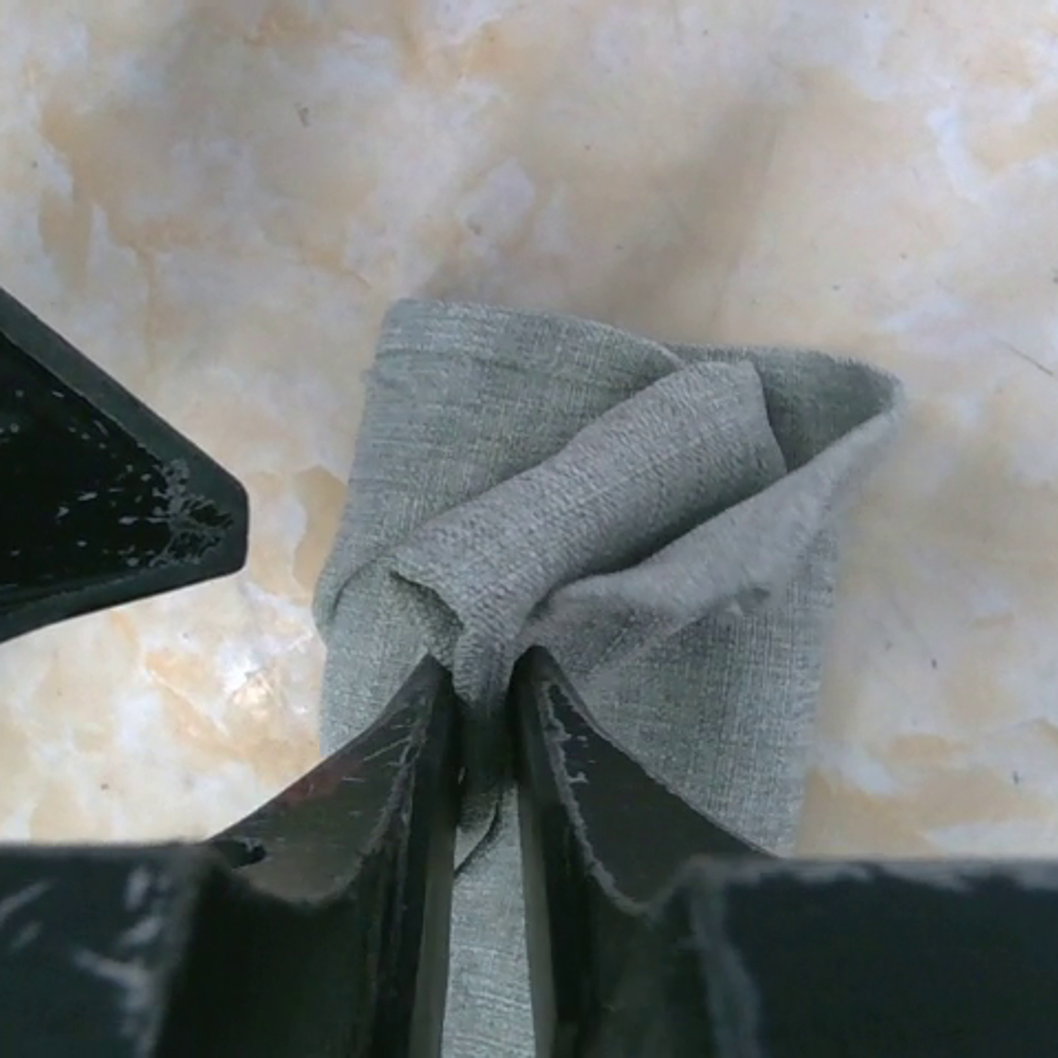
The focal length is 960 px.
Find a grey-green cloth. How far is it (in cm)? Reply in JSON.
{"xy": [607, 474], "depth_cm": 15.2}
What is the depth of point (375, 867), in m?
0.069
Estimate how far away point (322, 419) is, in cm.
20.9
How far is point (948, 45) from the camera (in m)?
0.178
